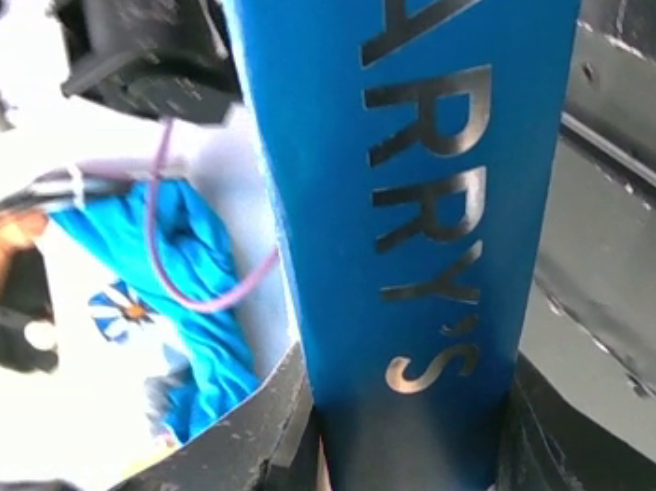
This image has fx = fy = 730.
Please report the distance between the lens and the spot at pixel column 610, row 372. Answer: approximately 0.274 metres
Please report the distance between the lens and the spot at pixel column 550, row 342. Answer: approximately 0.305 metres
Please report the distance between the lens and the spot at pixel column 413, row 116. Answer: approximately 0.074 metres
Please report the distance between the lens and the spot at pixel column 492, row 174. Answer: approximately 0.080 metres
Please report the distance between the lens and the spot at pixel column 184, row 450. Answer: approximately 0.092 metres
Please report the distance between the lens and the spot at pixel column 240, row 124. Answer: approximately 0.643 metres
